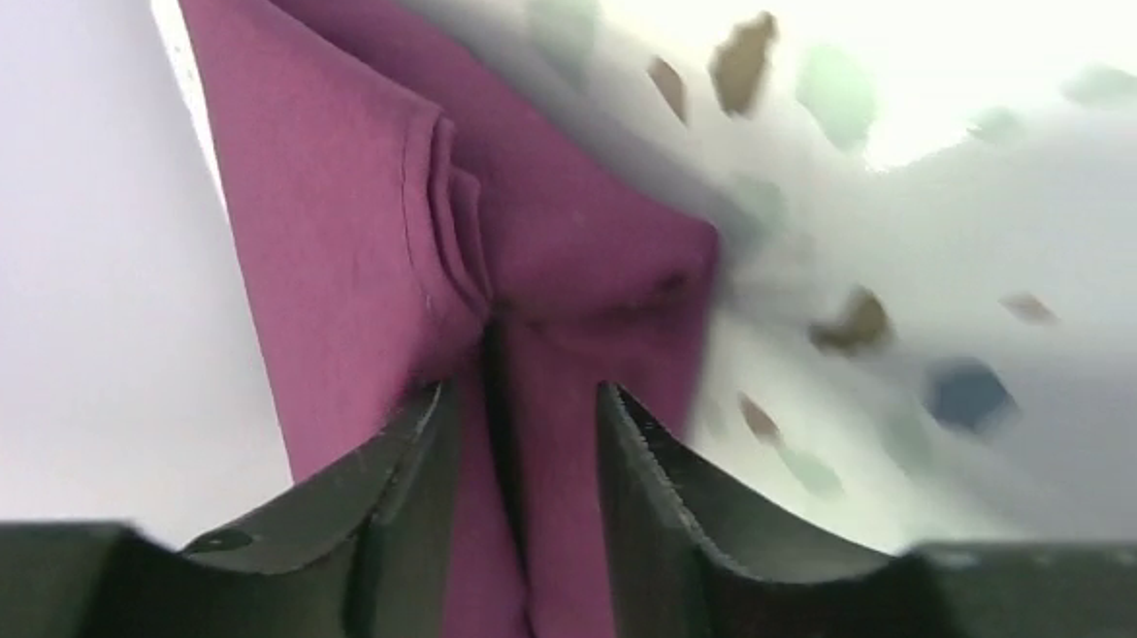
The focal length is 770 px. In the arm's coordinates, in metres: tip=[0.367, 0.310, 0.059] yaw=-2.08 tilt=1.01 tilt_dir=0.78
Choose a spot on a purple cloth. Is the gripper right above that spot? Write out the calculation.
Purple cloth: pixel (410, 208)
Where the gripper would land: (630, 350)
Error right in the picture: about -0.028 m
Error up in the picture: about 0.031 m
Picture right, in the arm's axes = (cos(yaw), sin(yaw)) = (cos(-2.08), sin(-2.08)) = (-0.487, -0.873)
Picture up, in the arm's axes = (-sin(yaw), cos(yaw)) = (0.873, -0.487)
Move = error right * picture right + error up * picture up = -0.028 * (-0.487, -0.873) + 0.031 * (0.873, -0.487) = (0.041, 0.009) m
Target = tip + move = (0.367, 0.310) + (0.041, 0.009) = (0.408, 0.319) m
Distance to move = sqrt(0.041^2 + 0.009^2) = 0.042 m
Lined up (within 0.02 m)? 0.042 >= 0.02, so no
